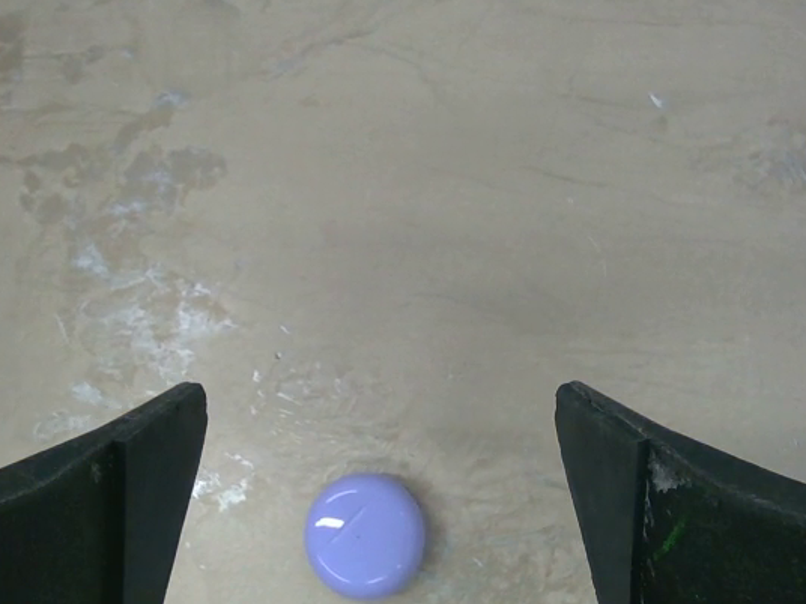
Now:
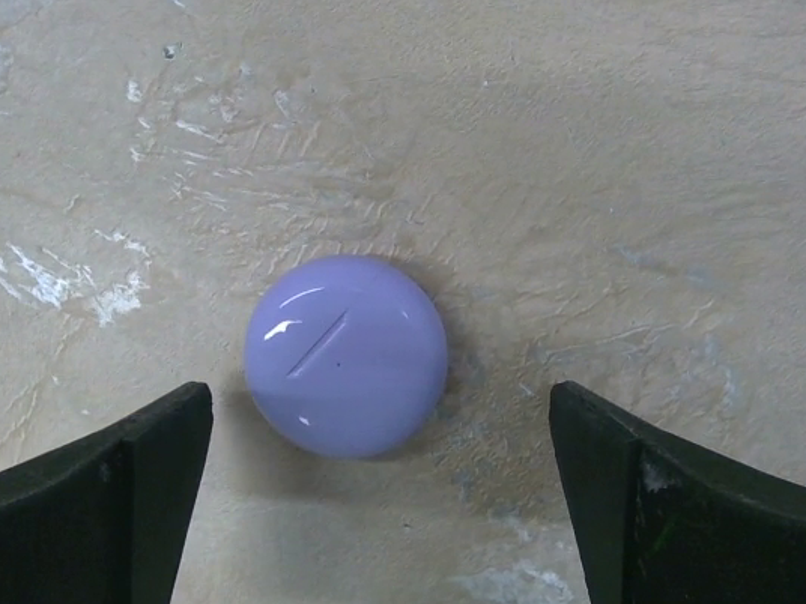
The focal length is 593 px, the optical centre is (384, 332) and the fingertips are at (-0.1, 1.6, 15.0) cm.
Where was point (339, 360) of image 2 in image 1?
[359, 534]
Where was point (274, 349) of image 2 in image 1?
[321, 528]
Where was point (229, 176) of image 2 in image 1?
[304, 424]
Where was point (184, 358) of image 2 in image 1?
[268, 533]
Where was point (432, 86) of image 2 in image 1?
[421, 377]
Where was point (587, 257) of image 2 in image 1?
[512, 478]
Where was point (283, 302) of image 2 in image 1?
[329, 499]
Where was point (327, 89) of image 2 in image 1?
[362, 377]
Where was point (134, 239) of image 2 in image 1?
[246, 459]
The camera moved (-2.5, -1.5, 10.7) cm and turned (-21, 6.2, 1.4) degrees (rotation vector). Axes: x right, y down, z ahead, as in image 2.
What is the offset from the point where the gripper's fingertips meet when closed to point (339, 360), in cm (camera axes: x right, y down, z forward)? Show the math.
Same point in image 1: (359, 534)
Lens distortion: small
Corrected for the turn = (359, 534) rotated by (21, -6.2, -1.4) degrees = (299, 311)
Parallax in y = 311 - 360 = -49 px
Pixels from centre = 311 - 332 = -21 px
Depth = (focal length * move down - pixels from centre * move ahead) / parallax = (593 * (-1.5) - (-21) * 10.7) / (-49) = (-889.5 - (-224.7)) / (-49) = -664.8 / (-49) = 13.6 cm
Right of the camera = (x - centre x) * depth / focal length = (339 - 384) * 13.6 / 593 = -1.0 cm
Down from the camera = (y - centre y) * depth / focal length = (360 - 332) * 13.6 / 593 = 0.6 cm
Offset = (right, down, depth) - fingertips = (-1.0, 0.6, 13.6) - (-0.1, 1.6, 15.0) = (-0.9, -1.0, -1.4) cm
Is that point where the fingertips would close? maybe
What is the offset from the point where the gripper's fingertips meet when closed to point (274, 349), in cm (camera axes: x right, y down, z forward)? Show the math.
Same point in image 1: (321, 528)
Lens distortion: small
Corrected for the turn = (321, 528) rotated by (21, -6.2, -1.4) degrees = (261, 307)
Parallax in y = 307 - 349 = -42 px
Pixels from centre = 307 - 332 = -25 px
Depth = (focal length * move down - pixels from centre * move ahead) / parallax = (593 * (-1.5) - (-25) * 10.7) / (-42) = (-889.5 - (-267.5)) / (-42) = -622 / (-42) = 14.8 cm
Right of the camera = (x - centre x) * depth / focal length = (274 - 384) * 14.8 / 593 = -2.7 cm
Down from the camera = (y - centre y) * depth / focal length = (349 - 332) * 14.8 / 593 = 0.4 cm
Offset = (right, down, depth) - fingertips = (-2.7, 0.4, 14.8) - (-0.1, 1.6, 15.0) = (-2.6, -1.2, -0.2) cm
Is that point where the fingertips would close? maybe
